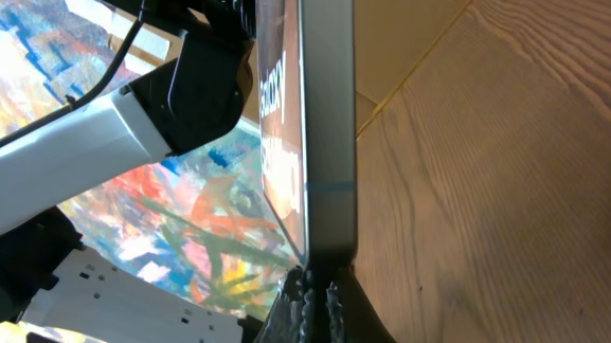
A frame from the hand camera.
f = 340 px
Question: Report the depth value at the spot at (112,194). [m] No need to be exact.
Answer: roughly 1.08 metres

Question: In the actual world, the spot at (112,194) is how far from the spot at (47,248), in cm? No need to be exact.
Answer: roughly 85 centimetres

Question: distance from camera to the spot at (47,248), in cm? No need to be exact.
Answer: roughly 31 centimetres

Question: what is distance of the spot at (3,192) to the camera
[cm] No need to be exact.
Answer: roughly 25 centimetres

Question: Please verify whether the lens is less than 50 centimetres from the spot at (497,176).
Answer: yes

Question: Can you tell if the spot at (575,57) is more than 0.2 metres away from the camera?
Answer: yes

